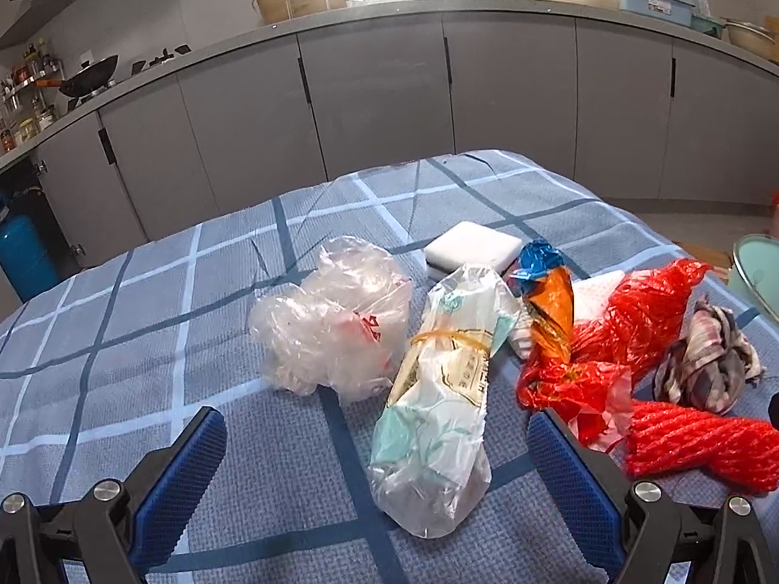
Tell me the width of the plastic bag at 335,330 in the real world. I'd put it at 8.5 cm.
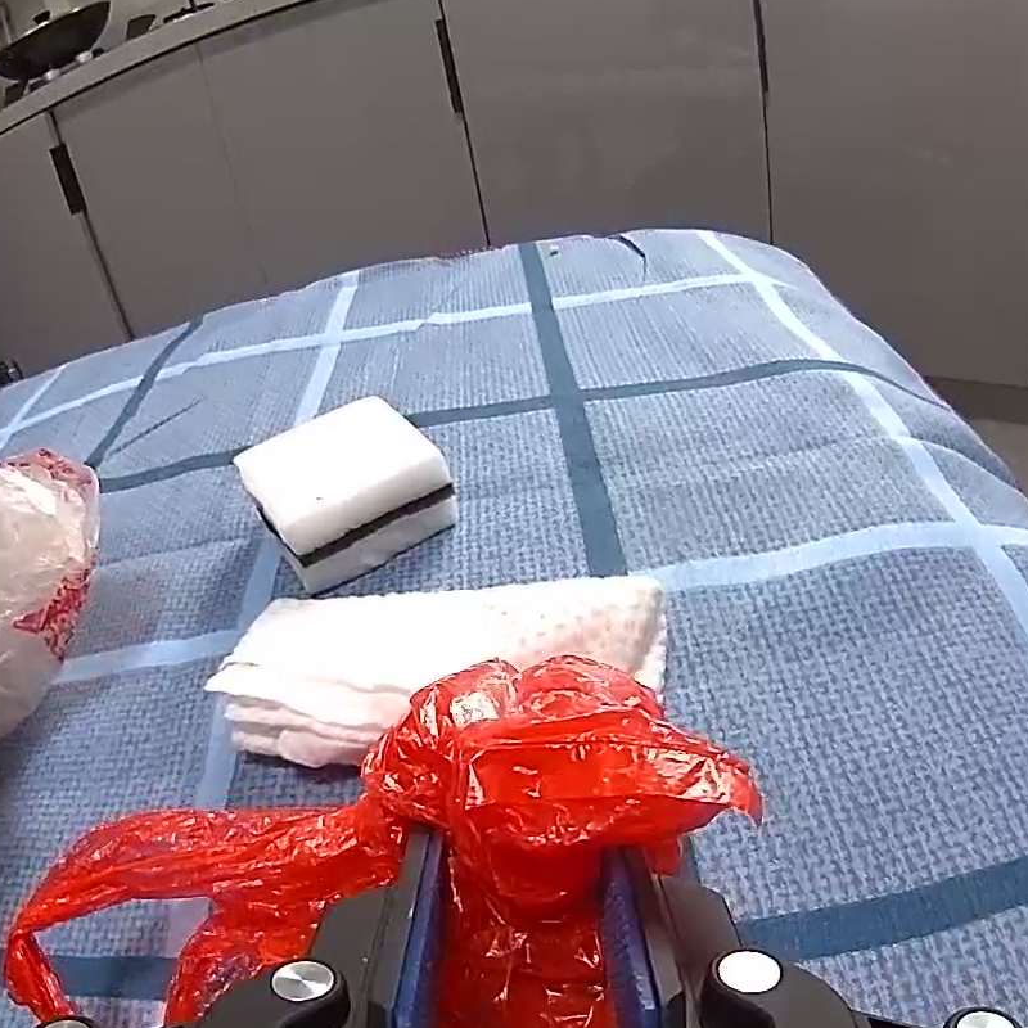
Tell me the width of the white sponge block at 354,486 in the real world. I'd put it at 5.4 cm.
